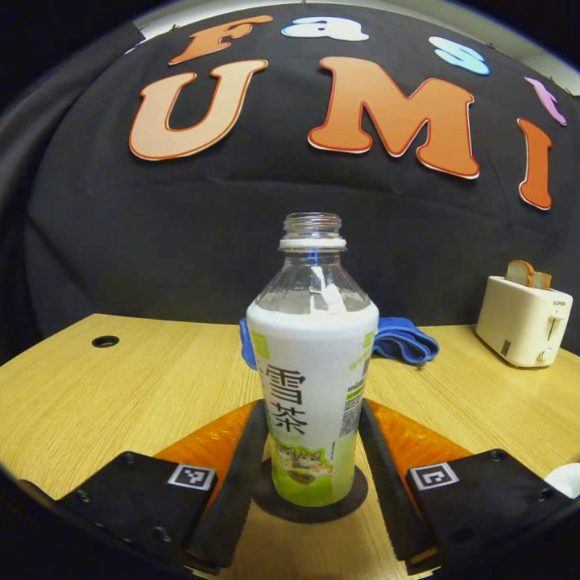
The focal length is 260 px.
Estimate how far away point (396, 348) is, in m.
0.387
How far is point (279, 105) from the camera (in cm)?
33.9
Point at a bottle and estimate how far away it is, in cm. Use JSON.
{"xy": [313, 315], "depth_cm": 8.5}
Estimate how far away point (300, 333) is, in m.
0.083
